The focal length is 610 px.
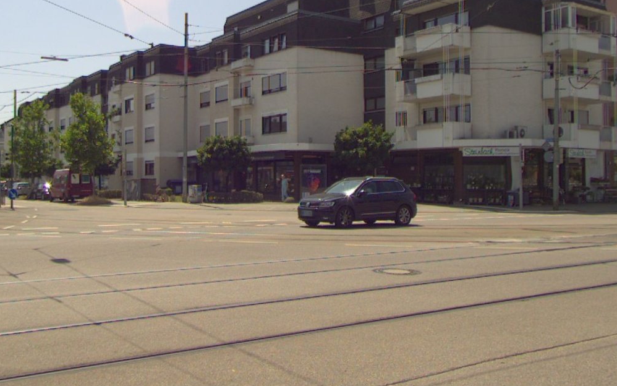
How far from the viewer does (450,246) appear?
1327cm

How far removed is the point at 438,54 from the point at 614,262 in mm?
30155

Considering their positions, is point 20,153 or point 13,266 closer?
point 13,266

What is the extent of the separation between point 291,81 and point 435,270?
3263cm

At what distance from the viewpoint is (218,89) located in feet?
156

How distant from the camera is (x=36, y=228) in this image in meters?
15.4

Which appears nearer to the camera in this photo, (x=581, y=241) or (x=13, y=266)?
(x=13, y=266)

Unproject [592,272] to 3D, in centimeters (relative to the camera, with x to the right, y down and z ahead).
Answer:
(420, 114, 1019)

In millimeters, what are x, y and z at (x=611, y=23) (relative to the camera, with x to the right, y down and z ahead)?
(19097, -10517, 42763)

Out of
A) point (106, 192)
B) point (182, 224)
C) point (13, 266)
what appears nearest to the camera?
point (13, 266)

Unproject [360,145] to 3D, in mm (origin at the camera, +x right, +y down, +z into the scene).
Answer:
(2935, -2718, 36991)

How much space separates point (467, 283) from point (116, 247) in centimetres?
642

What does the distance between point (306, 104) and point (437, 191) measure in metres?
10.0

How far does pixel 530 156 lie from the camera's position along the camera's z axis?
40.6 metres

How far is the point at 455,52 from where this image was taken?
37310mm

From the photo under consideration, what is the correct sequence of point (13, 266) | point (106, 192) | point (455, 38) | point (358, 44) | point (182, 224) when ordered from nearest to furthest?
point (13, 266), point (182, 224), point (455, 38), point (106, 192), point (358, 44)

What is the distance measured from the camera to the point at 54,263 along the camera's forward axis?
9489 mm

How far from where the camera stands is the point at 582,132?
133 ft

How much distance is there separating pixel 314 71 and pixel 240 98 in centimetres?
608

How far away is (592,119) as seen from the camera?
135ft

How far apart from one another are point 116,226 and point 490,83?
27100 mm

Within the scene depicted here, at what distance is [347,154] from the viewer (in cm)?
3824

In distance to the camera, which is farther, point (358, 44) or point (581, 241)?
point (358, 44)
